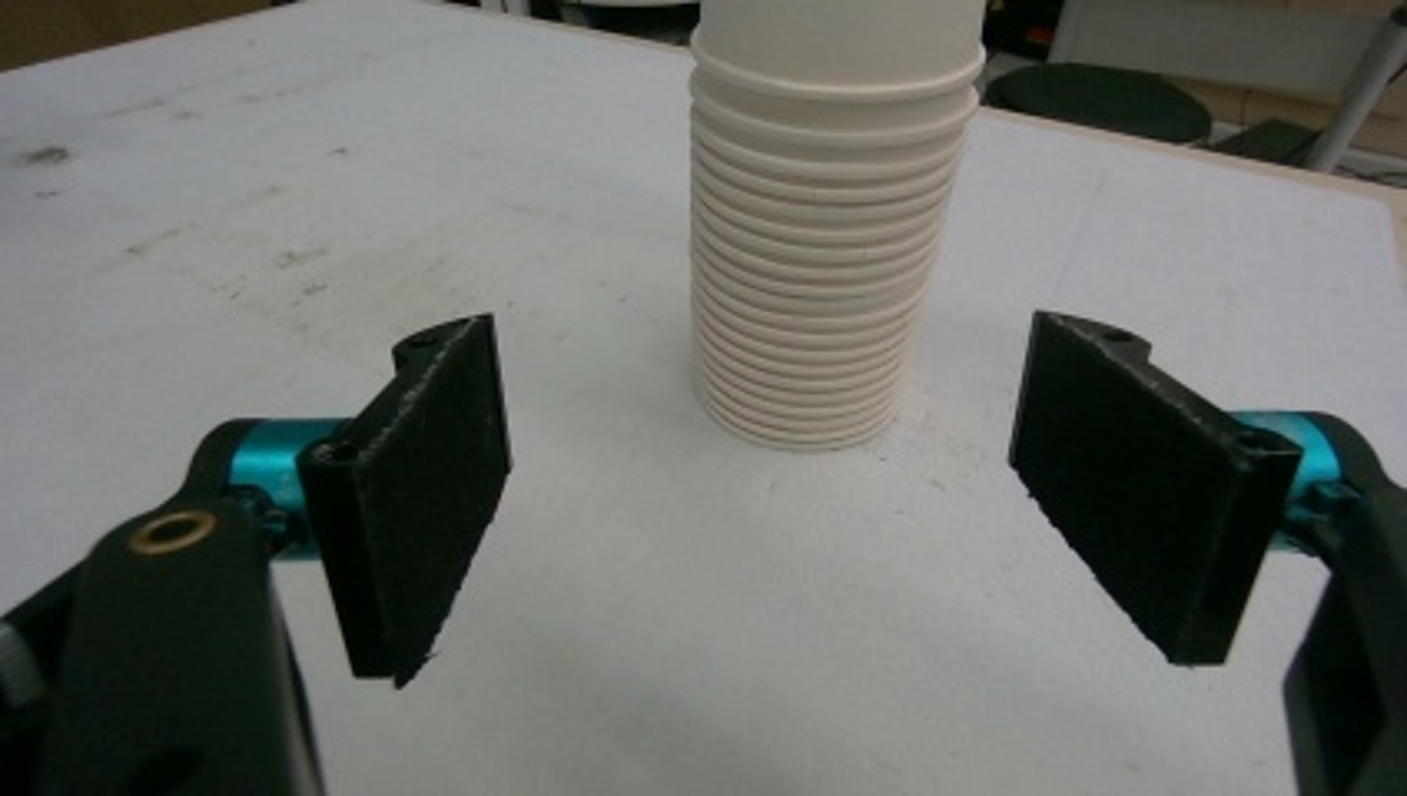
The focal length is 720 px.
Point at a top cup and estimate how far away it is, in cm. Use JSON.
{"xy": [851, 51], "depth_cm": 15.0}
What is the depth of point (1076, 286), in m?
0.295
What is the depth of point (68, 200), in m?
0.353
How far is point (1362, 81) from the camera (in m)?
1.412
